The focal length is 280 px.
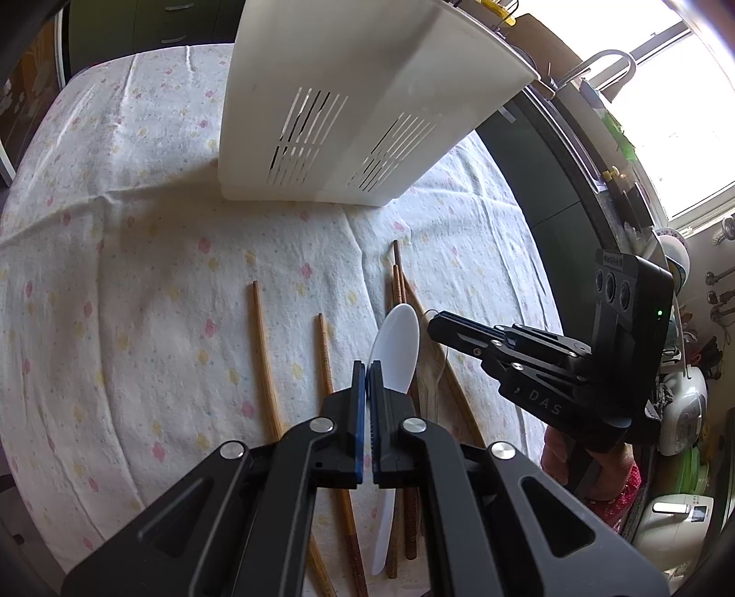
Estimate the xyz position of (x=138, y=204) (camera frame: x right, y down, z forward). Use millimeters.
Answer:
(-146, -62, 131)

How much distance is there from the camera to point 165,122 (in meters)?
0.15

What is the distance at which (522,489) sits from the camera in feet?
0.17

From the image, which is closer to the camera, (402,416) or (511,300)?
(402,416)

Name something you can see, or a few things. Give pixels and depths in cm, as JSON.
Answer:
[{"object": "white slotted utensil holder", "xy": [349, 101], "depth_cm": 10.6}, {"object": "white spoon", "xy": [395, 349], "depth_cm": 14.6}]

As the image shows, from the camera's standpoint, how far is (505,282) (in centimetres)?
27.4

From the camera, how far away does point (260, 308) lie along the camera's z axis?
15.2cm

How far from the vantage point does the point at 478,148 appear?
0.35 metres

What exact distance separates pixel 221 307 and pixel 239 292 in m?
0.01

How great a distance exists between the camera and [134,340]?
115mm

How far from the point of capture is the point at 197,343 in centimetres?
13.3

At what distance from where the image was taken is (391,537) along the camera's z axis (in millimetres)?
145

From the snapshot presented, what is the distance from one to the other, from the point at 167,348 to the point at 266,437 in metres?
0.07

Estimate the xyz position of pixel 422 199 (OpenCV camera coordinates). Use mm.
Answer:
(53, -94, 247)

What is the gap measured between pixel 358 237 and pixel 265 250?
67mm

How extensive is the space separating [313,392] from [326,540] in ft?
0.33

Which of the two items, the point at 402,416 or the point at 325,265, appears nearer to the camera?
the point at 402,416

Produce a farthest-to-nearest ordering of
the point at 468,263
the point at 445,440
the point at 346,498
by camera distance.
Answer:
the point at 468,263, the point at 346,498, the point at 445,440
